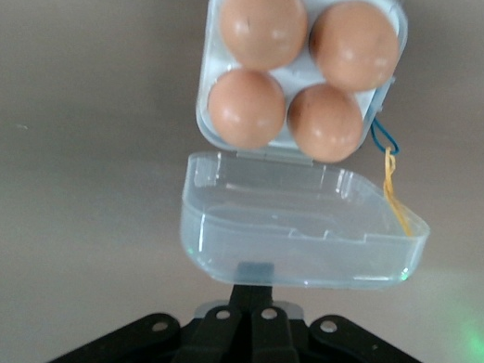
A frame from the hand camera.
The real width of the orange-brown egg @ 324,121 is roughly 40 millimeters.
Relative to the camera, the orange-brown egg @ 324,121 sits at a depth of 197 millimeters.
